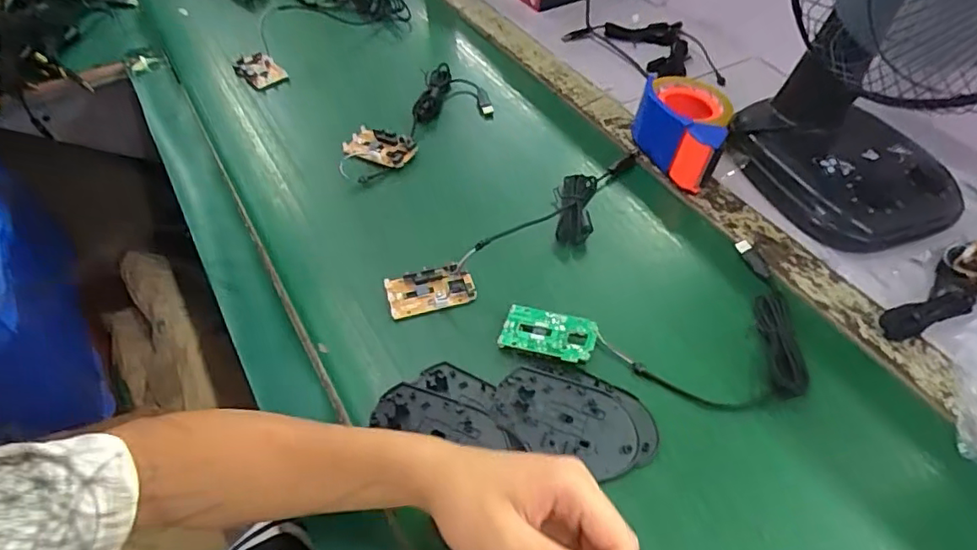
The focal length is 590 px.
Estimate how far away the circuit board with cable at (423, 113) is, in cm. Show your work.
Edge pixels: (339, 172), (485, 90)
Physical size ≈ 19.7 cm
Apparent size = √((485 - 339)² + (172 - 90)²) = 167 px
Distance = focal length · physical size / apparent size = 590 · 19.7 / 167 = 69.6 cm
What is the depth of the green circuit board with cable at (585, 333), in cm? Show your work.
Edge pixels: (497, 345), (770, 268)
Physical size ≈ 23.5 cm
Apparent size = √((770 - 497)² + (345 - 268)²) = 284 px
Distance = focal length · physical size / apparent size = 590 · 23.5 / 284 = 48.8 cm
